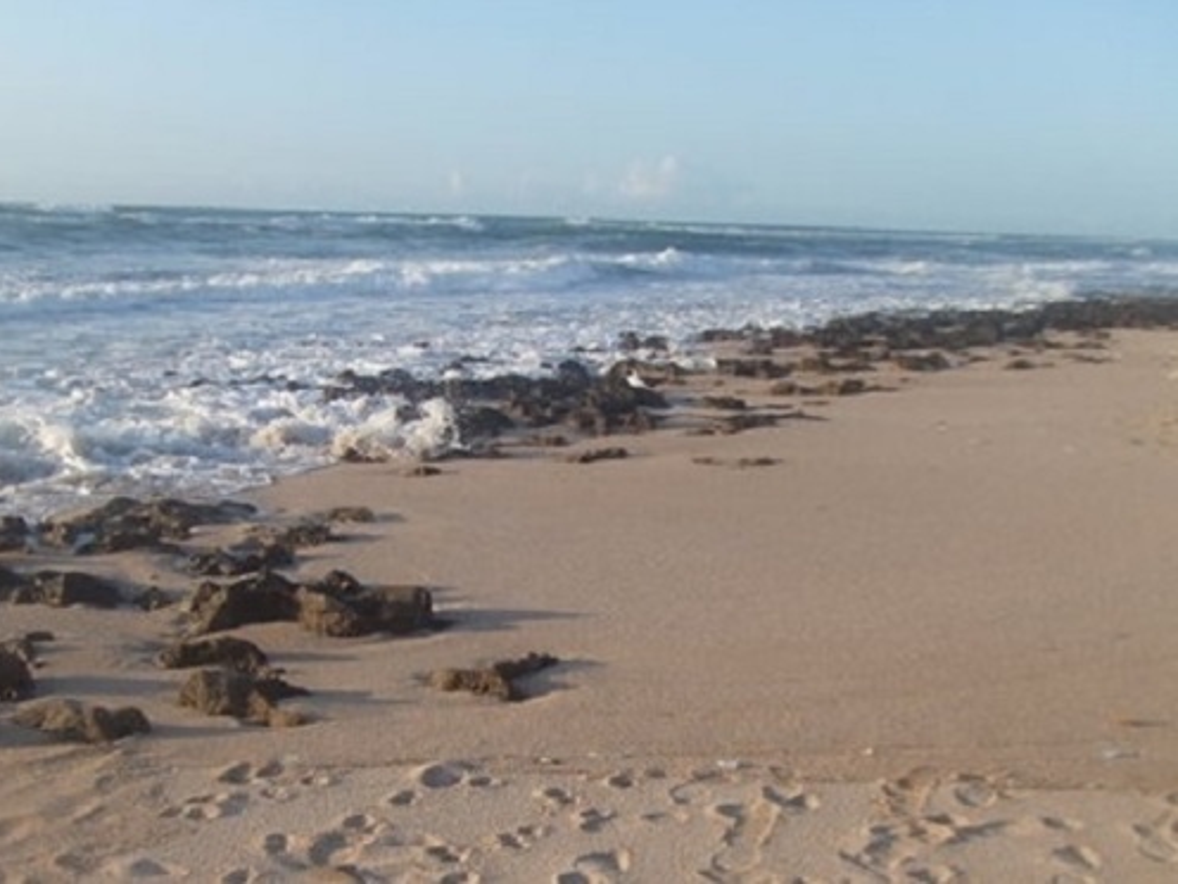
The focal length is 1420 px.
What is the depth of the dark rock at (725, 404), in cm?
1171.1
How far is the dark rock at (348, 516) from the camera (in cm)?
734.4
